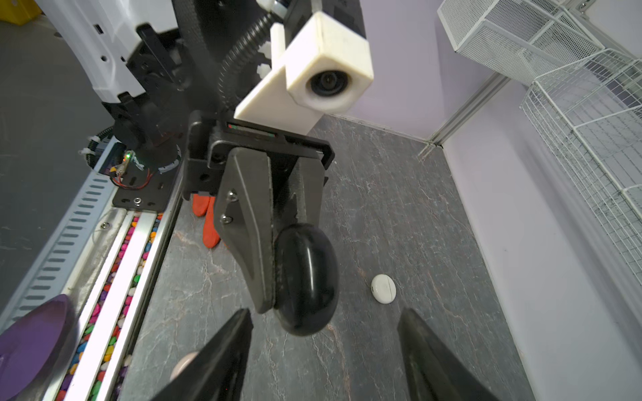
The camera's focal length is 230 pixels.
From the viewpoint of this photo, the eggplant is 99 mm away.
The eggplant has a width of 31 mm.
